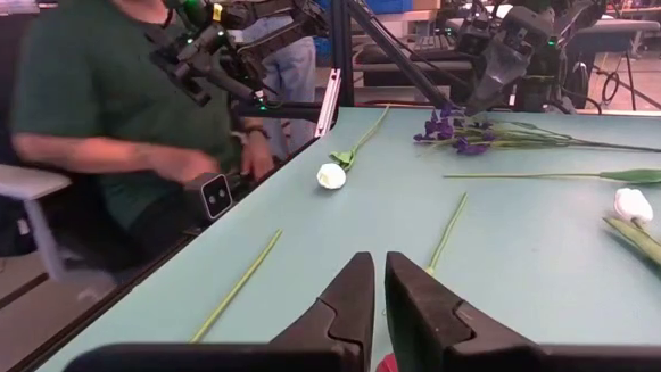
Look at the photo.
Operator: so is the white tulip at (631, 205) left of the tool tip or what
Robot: no
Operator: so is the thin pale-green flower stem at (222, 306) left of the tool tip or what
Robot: yes
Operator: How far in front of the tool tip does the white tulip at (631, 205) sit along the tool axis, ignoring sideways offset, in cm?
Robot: 25.8cm
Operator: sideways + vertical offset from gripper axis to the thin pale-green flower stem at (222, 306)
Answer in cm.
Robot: 11.6cm left and 13.5cm down
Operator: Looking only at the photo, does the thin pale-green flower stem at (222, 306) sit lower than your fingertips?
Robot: yes
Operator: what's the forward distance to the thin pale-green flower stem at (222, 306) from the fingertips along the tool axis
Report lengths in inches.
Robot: 6.7in
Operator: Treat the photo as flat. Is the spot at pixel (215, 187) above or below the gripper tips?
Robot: above
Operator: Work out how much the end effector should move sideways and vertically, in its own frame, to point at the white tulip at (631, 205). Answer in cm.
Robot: 28.4cm right and 7.4cm down
